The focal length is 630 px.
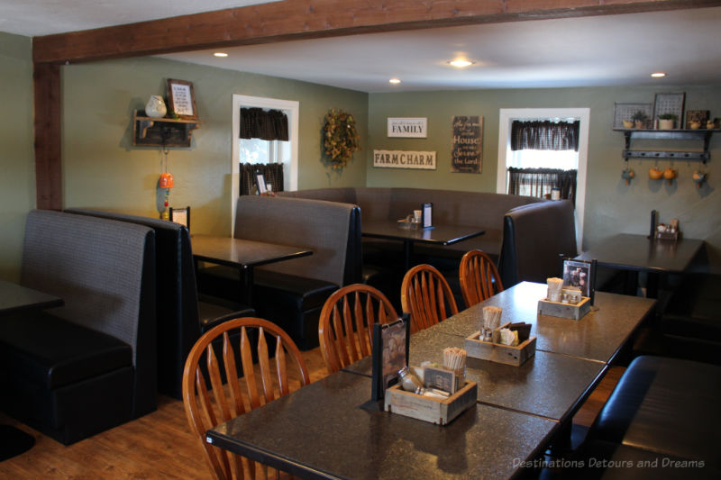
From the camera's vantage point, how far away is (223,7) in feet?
9.87

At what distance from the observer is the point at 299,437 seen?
5.01 ft

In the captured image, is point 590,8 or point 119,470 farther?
point 119,470

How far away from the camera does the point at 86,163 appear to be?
4328mm

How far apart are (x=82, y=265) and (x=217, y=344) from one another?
849mm

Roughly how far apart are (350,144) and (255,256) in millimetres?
3164

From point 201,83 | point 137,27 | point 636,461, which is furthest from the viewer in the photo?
point 201,83

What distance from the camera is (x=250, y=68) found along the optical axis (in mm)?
5293

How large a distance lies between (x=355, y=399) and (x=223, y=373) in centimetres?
231

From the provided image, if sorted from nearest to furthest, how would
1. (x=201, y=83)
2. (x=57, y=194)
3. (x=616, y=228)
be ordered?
(x=57, y=194)
(x=201, y=83)
(x=616, y=228)

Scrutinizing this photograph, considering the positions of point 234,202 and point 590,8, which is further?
point 234,202

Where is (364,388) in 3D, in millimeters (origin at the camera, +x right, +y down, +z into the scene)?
(12, 431, 1840)

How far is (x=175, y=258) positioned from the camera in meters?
3.32

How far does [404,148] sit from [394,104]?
1.66ft

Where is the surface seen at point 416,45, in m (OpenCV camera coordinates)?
(0.35, -1.22, 3.99)

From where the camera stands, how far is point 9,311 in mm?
2648

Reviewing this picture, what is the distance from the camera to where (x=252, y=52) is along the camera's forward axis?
4422mm

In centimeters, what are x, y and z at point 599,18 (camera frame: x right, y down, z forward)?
(116, -107, 307)

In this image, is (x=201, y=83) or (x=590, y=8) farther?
(x=201, y=83)

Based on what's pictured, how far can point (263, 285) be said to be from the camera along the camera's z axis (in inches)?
174

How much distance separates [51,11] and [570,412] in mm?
3080

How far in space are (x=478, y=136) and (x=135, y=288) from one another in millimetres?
4448

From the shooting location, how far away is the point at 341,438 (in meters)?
1.52
